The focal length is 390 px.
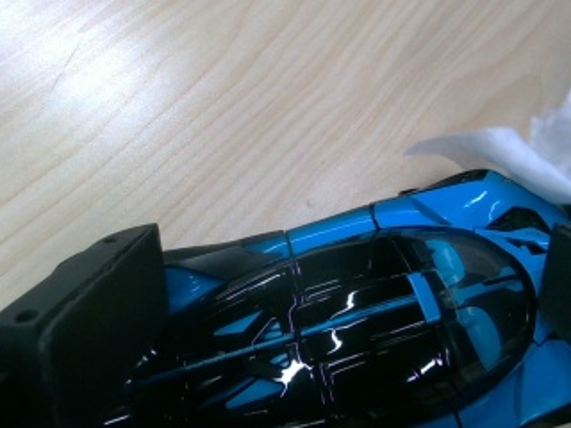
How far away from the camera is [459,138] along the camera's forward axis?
14.2 centimetres

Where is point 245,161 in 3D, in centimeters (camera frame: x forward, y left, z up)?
(14.6, 1.5, 2.0)

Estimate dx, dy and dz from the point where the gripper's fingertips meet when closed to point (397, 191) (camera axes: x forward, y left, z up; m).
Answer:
(0.023, -0.022, 0.015)

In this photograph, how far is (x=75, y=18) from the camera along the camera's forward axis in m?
0.192

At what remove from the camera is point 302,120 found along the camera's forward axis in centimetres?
15.4

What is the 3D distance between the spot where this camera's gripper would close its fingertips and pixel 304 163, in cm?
4.3

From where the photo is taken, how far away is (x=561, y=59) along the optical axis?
0.527 feet

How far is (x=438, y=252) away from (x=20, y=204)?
5.59 inches

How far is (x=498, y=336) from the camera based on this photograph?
3.38 inches

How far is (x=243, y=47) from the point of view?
0.176 m

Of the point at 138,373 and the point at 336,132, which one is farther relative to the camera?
the point at 336,132

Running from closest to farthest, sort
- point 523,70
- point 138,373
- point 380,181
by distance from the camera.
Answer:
point 138,373, point 380,181, point 523,70

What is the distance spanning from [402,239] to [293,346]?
0.038 metres

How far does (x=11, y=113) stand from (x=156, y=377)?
0.473 ft

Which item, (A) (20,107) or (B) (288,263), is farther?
(A) (20,107)

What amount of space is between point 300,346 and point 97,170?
0.357 feet

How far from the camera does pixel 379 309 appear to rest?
83 millimetres

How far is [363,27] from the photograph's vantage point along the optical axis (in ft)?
0.582

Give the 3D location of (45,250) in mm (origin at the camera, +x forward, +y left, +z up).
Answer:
(135, 80, -12)

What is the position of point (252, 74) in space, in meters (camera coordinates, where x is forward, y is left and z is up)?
(0.167, 0.014, 0.060)

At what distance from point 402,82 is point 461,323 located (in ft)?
0.363

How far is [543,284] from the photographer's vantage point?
82 millimetres

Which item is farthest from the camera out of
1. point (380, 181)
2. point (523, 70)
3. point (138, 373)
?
point (523, 70)

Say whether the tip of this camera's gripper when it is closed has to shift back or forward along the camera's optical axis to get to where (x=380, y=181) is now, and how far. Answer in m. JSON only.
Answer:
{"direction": "forward", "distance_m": 0.026}

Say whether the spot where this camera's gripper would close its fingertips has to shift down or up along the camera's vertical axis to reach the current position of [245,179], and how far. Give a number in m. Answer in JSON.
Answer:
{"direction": "up", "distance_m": 0.020}

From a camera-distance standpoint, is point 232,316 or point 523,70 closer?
point 232,316
